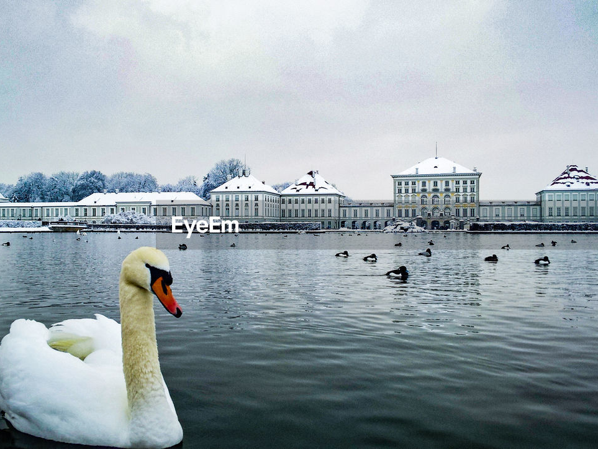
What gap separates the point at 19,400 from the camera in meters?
4.03

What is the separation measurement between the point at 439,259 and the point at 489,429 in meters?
23.3

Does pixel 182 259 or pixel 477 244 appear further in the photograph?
pixel 477 244

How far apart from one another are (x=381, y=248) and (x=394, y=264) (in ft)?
53.9

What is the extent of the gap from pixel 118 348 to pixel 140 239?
57388mm

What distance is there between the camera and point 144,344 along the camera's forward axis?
387cm

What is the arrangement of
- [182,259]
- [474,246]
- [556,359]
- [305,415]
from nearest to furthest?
[305,415] → [556,359] → [182,259] → [474,246]

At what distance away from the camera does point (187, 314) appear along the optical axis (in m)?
9.87

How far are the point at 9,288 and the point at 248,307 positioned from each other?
730 cm

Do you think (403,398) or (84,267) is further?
(84,267)

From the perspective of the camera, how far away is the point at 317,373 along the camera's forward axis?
604cm

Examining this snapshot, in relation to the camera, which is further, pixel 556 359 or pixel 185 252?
pixel 185 252

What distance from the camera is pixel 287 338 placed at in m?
7.92

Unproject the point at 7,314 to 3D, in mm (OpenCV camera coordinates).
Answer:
(-5638, 1737, 9714)

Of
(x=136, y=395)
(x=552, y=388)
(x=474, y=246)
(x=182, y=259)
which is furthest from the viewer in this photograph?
(x=474, y=246)

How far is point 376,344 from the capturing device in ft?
24.9

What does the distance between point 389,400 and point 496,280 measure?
1271 cm

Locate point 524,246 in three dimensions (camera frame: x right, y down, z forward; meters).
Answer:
(17.94, 1.78, 42.08)

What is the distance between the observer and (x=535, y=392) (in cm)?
543

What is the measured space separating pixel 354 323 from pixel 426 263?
50.1 ft

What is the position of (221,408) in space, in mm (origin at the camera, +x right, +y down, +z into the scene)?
(-733, 1729, 4830)

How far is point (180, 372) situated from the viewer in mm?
6014

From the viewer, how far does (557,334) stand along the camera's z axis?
840cm
